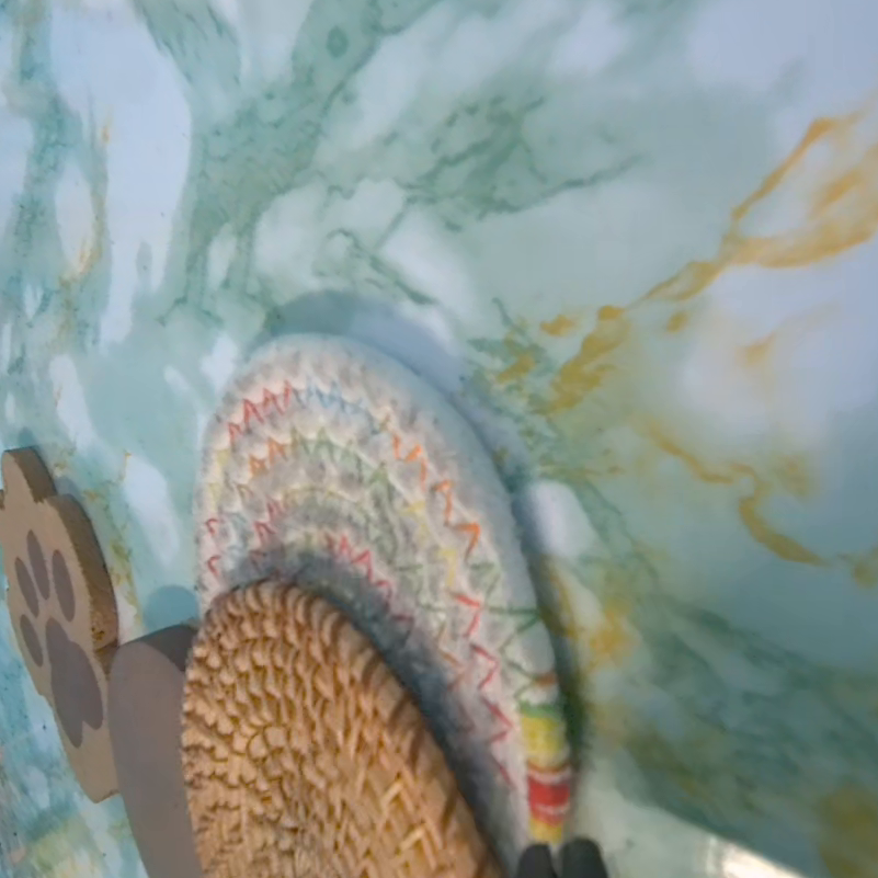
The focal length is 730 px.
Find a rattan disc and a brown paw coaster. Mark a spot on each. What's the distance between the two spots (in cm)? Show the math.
Rattan disc: pixel (349, 862), depth ≈ 12.9 cm
Brown paw coaster: pixel (64, 611), depth ≈ 25.4 cm
Gap across the image ≈ 13.5 cm
Depth gap = 25.4 − 12.9 = 12.5 cm
Total distance = √(gap across the image² + depth gap²) = √(13.5² + 12.5²) = 18.4 cm
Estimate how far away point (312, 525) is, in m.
0.13
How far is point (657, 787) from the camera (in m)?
0.10
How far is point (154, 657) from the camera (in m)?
0.19
